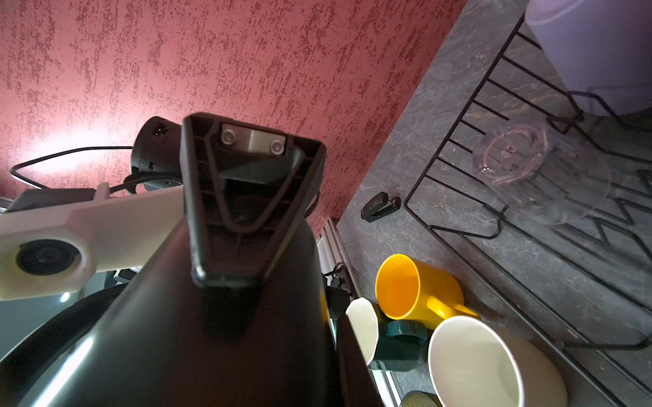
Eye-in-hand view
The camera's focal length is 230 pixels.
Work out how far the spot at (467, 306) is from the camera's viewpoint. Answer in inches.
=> 12.5
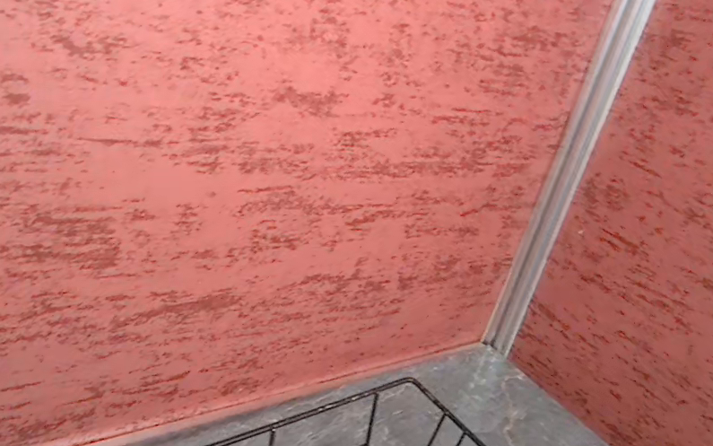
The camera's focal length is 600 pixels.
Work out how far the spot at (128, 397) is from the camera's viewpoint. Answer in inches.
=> 22.9
